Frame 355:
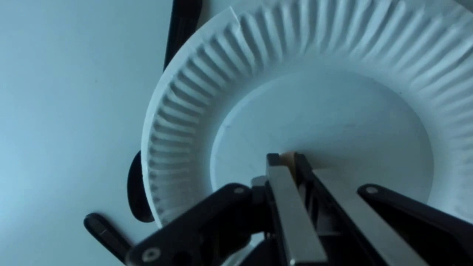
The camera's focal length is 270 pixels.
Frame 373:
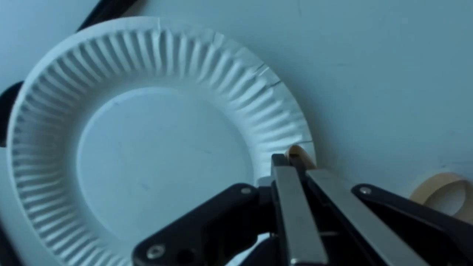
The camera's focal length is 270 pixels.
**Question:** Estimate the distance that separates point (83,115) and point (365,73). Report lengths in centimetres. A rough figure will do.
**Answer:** 19 cm

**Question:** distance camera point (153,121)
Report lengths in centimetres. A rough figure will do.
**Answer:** 19 cm

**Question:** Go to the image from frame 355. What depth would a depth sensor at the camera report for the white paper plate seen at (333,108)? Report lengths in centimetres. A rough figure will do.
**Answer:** 15 cm

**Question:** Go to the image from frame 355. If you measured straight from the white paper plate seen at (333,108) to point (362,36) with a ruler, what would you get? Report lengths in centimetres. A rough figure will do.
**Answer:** 4 cm

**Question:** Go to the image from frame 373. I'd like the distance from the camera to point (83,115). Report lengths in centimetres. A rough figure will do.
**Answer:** 19 cm

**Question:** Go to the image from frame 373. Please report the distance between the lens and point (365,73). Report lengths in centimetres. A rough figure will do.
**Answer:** 17 cm

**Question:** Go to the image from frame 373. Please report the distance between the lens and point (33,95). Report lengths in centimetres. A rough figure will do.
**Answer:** 18 cm

